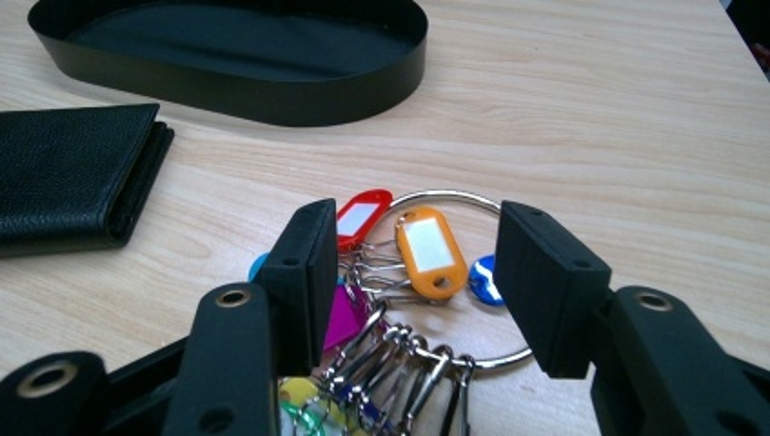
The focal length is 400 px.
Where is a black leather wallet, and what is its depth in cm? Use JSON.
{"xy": [84, 153], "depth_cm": 19.3}
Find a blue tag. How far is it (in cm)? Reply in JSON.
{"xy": [482, 286], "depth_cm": 15.5}
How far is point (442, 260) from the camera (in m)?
0.150
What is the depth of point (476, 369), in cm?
13.6
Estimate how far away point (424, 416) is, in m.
0.129
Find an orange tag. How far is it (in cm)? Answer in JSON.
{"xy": [436, 267], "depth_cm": 14.8}
